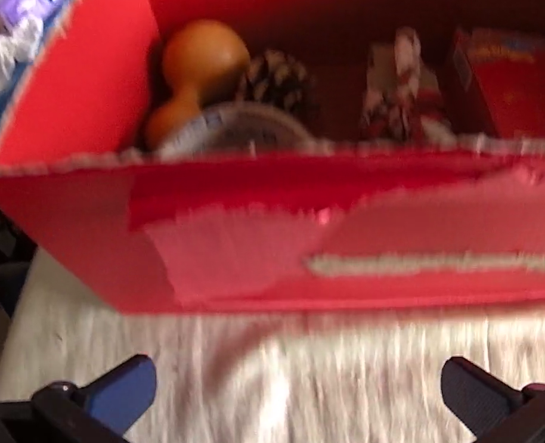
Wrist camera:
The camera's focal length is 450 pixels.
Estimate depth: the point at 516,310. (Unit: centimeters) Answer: It's 20.8 cm away.
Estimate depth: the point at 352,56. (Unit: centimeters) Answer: It's 30.5 cm away.
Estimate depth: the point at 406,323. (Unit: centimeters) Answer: It's 21.4 cm away.
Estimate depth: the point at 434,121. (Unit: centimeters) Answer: It's 21.6 cm away.
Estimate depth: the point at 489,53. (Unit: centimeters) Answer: It's 24.6 cm away.
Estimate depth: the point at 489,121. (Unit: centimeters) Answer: It's 22.0 cm away.
